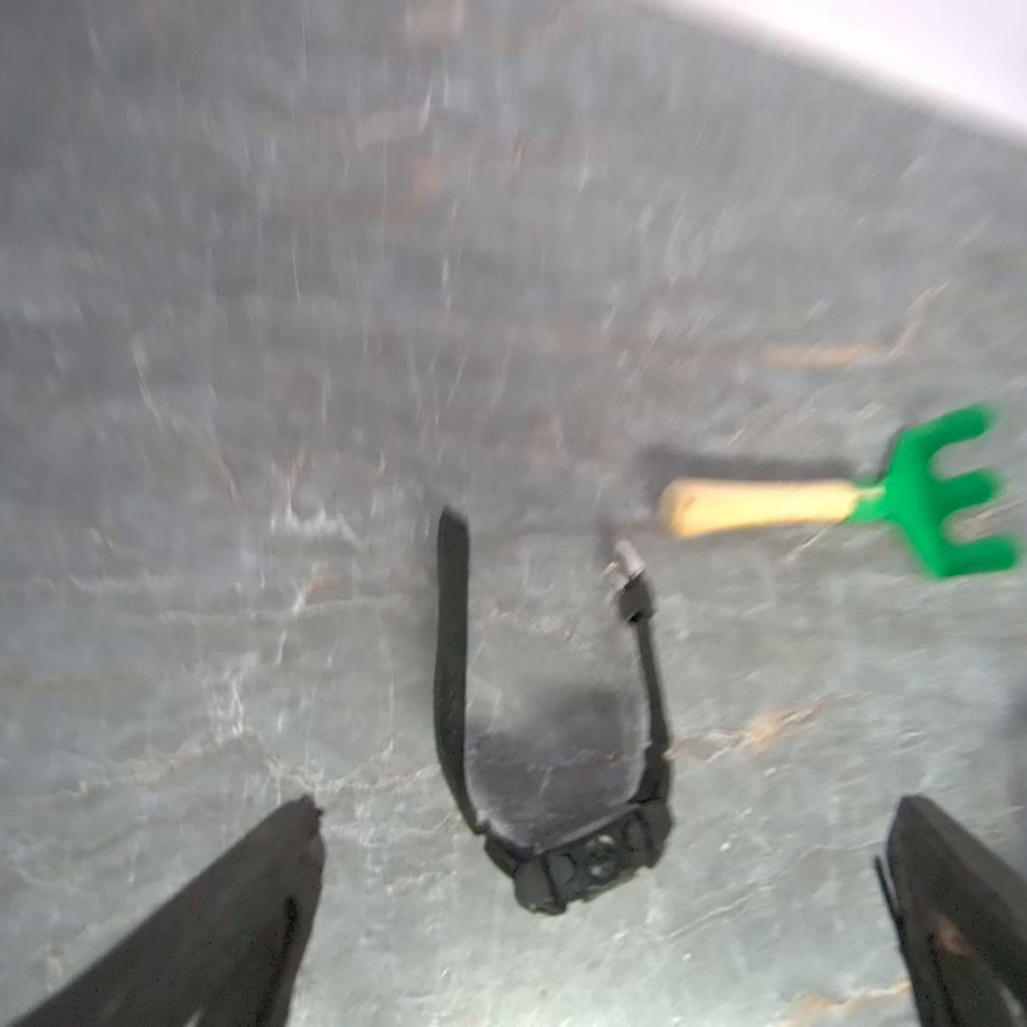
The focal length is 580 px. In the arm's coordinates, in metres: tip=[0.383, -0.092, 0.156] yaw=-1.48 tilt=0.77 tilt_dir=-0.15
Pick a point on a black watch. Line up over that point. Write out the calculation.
Black watch: at (598, 857)
Spot straight below the gripper: (511, 744)
Offset right in the image ≈ 0.025 m
Offset up in the image ≈ -0.029 m
Image right, in the arm's axes = (cos(yaw), sin(yaw)) = (cos(-1.48), sin(-1.48)) = (0.091, -0.996)
Image up, in the arm's axes = (-sin(yaw), cos(yaw)) = (0.996, 0.091)
Move = offset right × image right + offset up × image up = 0.025 × (0.091, -0.996) + (-0.029) × (0.996, 0.091) = (-0.027, -0.028) m
Goal = tip + move = (0.383, -0.092) + (-0.027, -0.028) = (0.356, -0.120) m
Distance to move = √((-0.027)² + (-0.028)²) = 0.039 m
Lined up before the move (within 0.02 m)? 0.039 ≥ 0.02, so no
